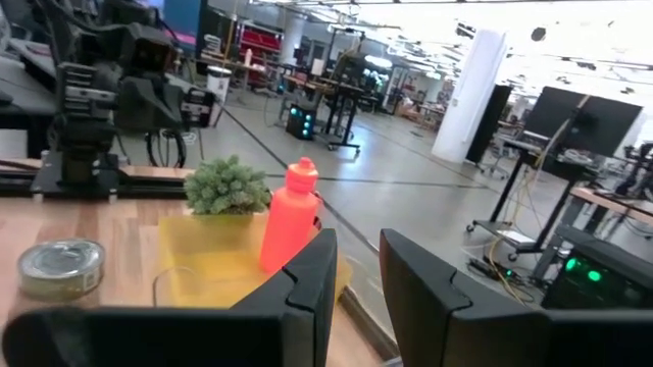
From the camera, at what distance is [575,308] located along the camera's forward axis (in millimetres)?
2265

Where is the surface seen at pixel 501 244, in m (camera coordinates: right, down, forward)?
(1.722, 0.578, 3.264)

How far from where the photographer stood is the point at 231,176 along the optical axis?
551mm

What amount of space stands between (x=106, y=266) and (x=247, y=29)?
6235mm

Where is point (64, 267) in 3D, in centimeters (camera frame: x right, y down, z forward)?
(-31.9, 10.0, 40.0)

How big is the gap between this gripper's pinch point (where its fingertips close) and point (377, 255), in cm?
247.2

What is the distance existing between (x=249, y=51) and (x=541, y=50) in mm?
4769

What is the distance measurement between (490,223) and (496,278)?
2.786ft

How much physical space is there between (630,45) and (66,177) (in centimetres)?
613.2

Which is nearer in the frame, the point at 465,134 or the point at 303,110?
the point at 303,110

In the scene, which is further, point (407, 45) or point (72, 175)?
point (407, 45)

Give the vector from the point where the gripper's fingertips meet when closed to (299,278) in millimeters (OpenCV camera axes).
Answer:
(-16, 1, -39)

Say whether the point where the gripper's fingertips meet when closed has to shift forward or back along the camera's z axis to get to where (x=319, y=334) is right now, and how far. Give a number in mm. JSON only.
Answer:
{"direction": "back", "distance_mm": 43}

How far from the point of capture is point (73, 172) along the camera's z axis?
595mm

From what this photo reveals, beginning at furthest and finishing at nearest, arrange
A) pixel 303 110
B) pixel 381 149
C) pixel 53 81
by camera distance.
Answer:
pixel 381 149 > pixel 303 110 > pixel 53 81

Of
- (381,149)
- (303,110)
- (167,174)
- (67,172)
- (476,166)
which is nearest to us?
(67,172)

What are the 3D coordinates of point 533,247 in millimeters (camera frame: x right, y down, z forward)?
(1861, 557, 2981)

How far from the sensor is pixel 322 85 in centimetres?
513.0

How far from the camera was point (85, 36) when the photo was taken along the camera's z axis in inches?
17.59

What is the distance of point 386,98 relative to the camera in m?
6.401

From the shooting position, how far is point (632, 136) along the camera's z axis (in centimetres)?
262.6

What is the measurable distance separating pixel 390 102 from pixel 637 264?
4.846m

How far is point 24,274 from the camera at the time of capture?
0.379 m

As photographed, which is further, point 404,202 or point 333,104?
point 333,104

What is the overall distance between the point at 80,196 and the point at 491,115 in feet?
20.964

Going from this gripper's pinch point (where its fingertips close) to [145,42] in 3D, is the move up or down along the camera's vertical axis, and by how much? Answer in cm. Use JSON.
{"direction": "up", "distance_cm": 19.1}

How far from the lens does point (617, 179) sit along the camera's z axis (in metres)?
2.602
